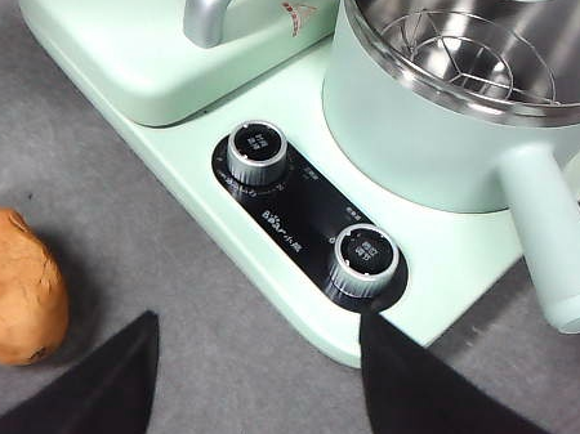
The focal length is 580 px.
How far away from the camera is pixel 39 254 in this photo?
1.010ft

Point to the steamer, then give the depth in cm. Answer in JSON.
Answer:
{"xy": [415, 141], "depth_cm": 29.7}

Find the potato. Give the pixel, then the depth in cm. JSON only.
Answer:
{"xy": [7, 283], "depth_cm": 29.5}

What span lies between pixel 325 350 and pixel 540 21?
0.227 meters

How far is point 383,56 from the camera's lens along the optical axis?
277mm

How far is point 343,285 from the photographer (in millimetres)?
300

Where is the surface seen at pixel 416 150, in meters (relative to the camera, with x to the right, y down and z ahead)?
(0.065, -0.035, 0.302)

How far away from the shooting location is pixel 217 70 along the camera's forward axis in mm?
339

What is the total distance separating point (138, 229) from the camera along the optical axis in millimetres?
371

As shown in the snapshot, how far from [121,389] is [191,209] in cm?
24.4

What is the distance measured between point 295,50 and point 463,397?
32.3 centimetres

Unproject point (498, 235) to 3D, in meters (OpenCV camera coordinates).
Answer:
(0.116, 0.010, 0.334)

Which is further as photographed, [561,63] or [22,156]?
[22,156]

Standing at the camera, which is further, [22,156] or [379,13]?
[22,156]

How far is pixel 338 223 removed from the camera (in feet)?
1.062

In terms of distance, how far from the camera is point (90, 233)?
14.39 inches

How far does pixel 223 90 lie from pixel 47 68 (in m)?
0.167

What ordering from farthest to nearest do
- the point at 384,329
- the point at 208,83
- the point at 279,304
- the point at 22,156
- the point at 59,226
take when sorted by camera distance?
the point at 22,156
the point at 59,226
the point at 208,83
the point at 279,304
the point at 384,329

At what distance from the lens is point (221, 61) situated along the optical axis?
339 mm
